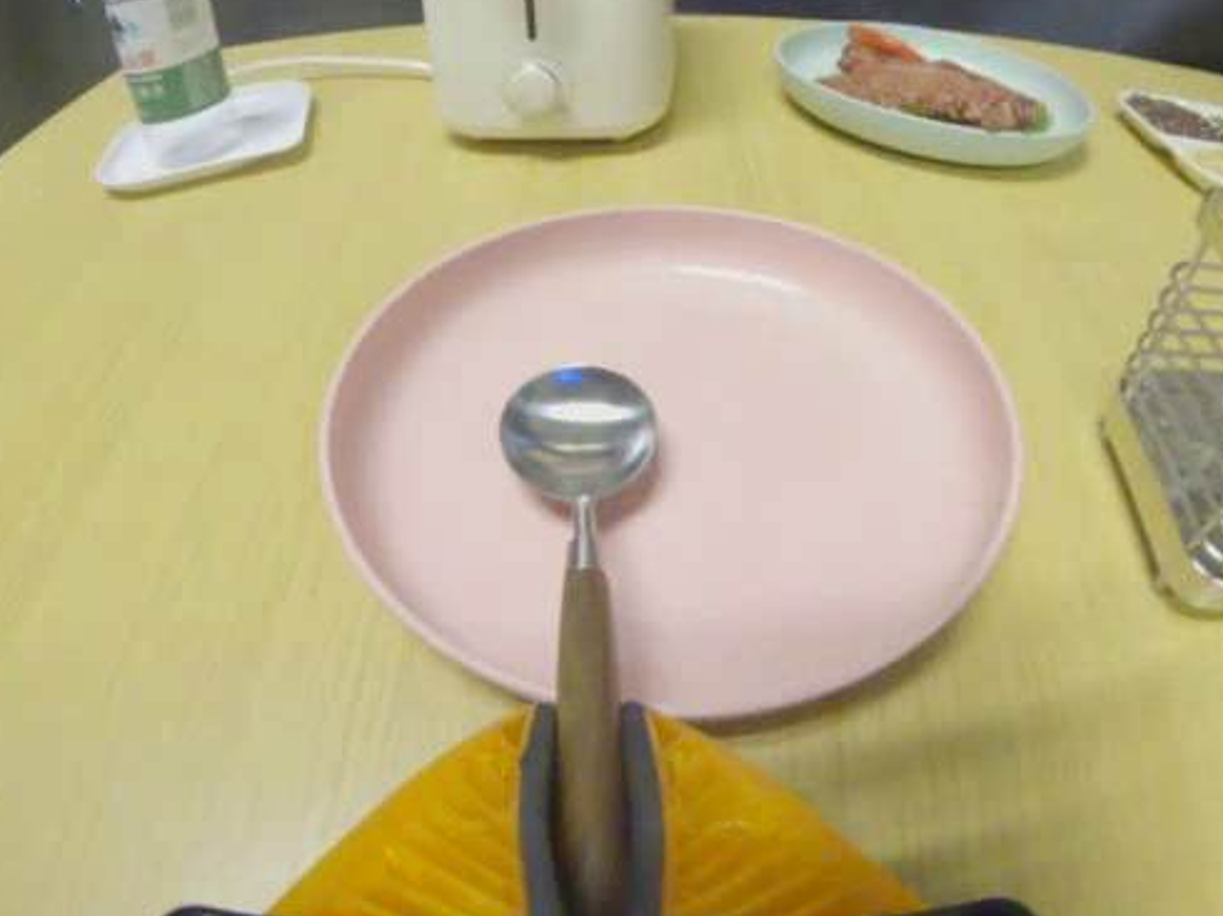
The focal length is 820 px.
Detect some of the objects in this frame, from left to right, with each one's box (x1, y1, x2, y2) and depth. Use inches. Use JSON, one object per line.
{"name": "small white tray", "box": [95, 80, 312, 195], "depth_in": 19.2}
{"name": "pink plate", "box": [319, 207, 1021, 719], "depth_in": 9.5}
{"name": "cooked meat", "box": [829, 27, 1046, 132], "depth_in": 17.4}

